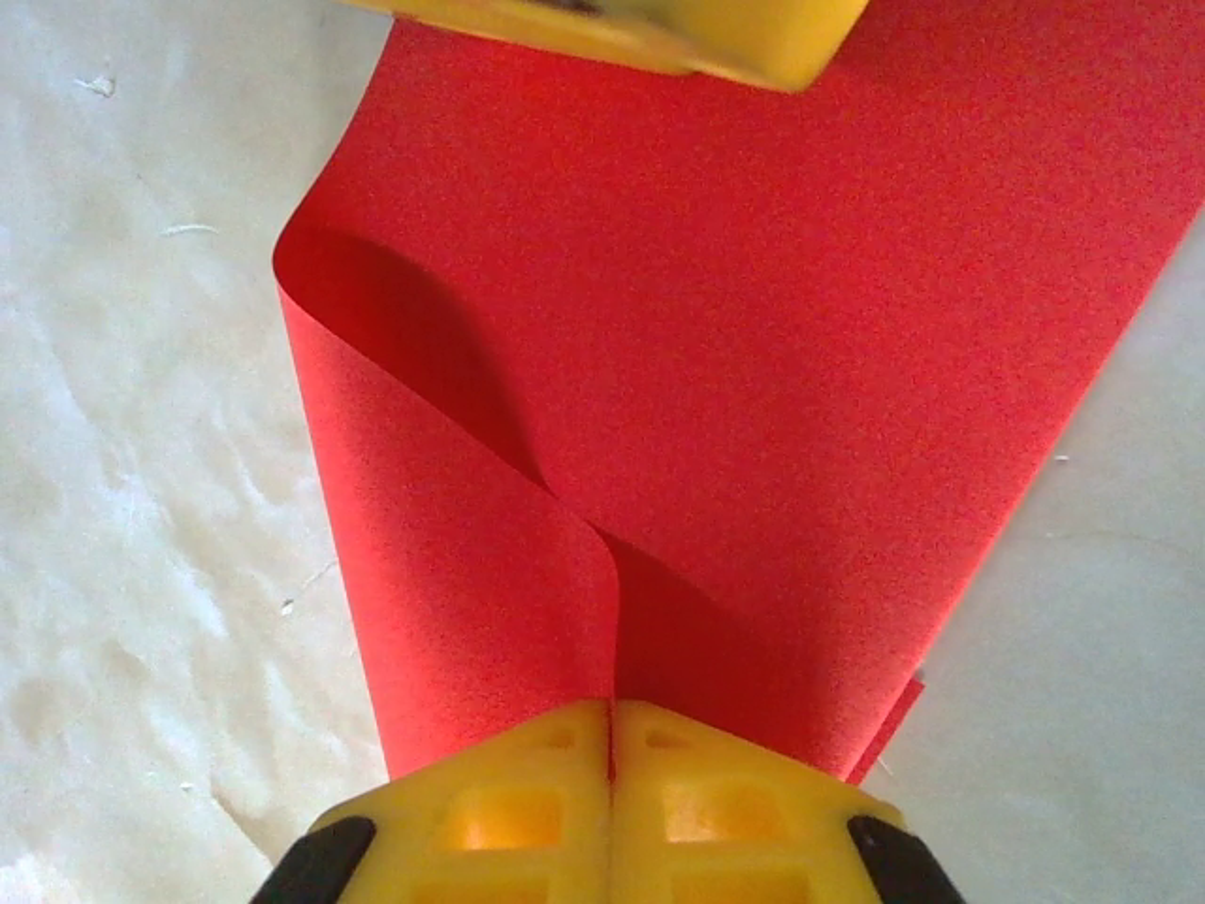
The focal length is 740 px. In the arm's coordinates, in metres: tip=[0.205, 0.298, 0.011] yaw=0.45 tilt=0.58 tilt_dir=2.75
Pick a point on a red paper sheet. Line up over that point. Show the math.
Red paper sheet: pixel (691, 375)
Where the gripper would land: (614, 734)
Error right in the image ≈ 0.011 m
Error up in the image ≈ 0.045 m
Image right, in the arm's axes = (cos(yaw), sin(yaw)) = (cos(0.45), sin(0.45)) = (0.900, 0.435)
Image up, in the arm's axes = (-sin(yaw), cos(yaw)) = (-0.435, 0.900)
Move = error right · image right + error up · image up = 0.011 · (0.900, 0.435) + 0.045 · (-0.435, 0.900) = (-0.010, 0.045) m
New position = tip + move = (0.205, 0.298) + (-0.010, 0.045) = (0.195, 0.343) m
Length of the move = √((-0.010)² + 0.045²) = 0.046 m
Lined up before moving (within 0.02 m)? 0.046 ≥ 0.02, so no
